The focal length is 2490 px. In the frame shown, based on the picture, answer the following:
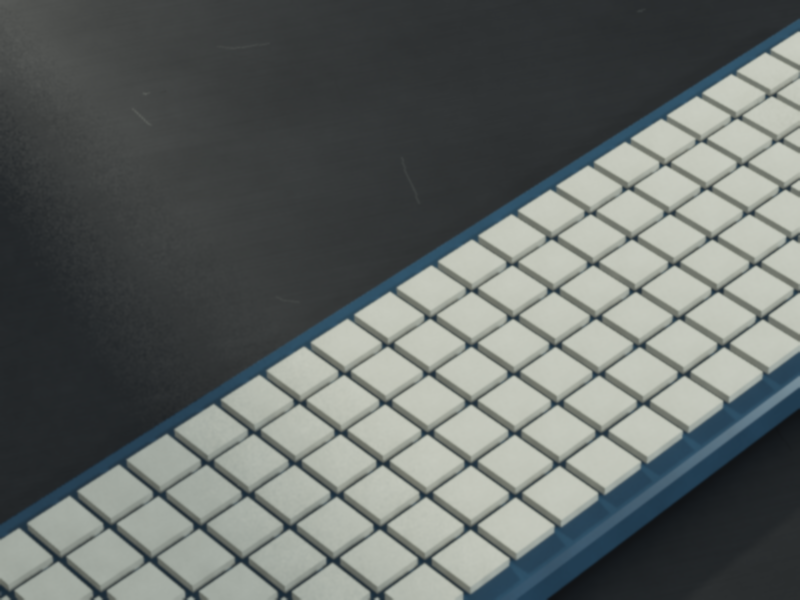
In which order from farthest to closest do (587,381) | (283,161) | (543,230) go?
1. (283,161)
2. (543,230)
3. (587,381)

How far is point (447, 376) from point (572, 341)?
4.3cm

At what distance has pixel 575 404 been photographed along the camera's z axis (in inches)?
30.62

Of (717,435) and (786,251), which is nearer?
(717,435)

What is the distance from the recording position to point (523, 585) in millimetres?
726

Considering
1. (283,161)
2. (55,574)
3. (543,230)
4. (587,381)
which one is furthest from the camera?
(283,161)

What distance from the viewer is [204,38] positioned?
37.80 inches

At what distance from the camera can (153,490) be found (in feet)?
2.485

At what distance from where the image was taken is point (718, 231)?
843 mm

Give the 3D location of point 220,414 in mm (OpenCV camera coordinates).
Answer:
(-56, 36, 778)

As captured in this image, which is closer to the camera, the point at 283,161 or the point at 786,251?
the point at 786,251

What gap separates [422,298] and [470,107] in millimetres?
129

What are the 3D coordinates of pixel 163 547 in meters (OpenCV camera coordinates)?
(-0.070, 0.073, 0.738)

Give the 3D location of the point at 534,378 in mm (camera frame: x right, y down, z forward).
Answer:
(42, 25, 787)

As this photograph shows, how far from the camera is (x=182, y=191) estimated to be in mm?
889

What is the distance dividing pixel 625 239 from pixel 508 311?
0.182 ft

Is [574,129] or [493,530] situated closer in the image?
[493,530]

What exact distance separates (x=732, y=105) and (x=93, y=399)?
0.255 meters

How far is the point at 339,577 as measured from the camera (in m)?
0.725

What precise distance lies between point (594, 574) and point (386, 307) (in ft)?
0.399

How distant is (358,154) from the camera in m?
0.903

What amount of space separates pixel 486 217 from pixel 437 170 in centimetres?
4.9

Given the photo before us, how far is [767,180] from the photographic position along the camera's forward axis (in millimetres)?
860
